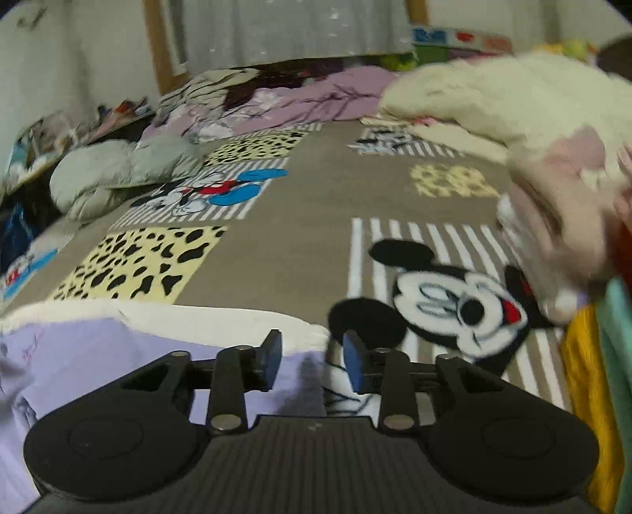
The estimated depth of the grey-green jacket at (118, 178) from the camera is 603 mm.
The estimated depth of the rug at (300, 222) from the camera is 392 mm.
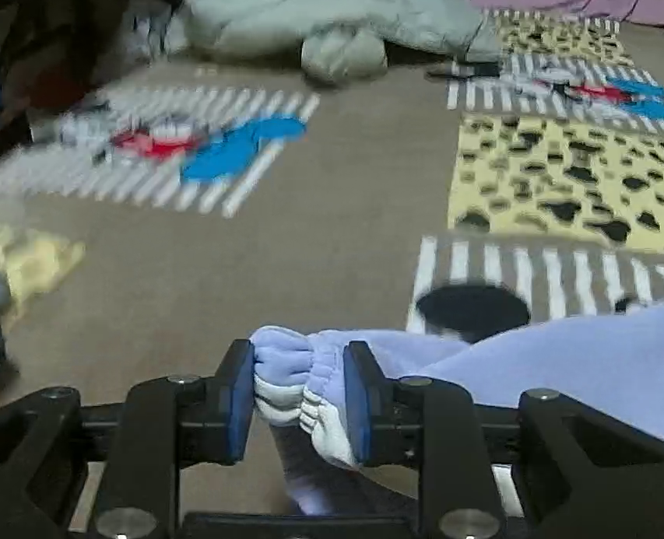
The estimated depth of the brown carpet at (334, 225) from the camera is 474 mm.
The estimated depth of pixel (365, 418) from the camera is 104 mm.
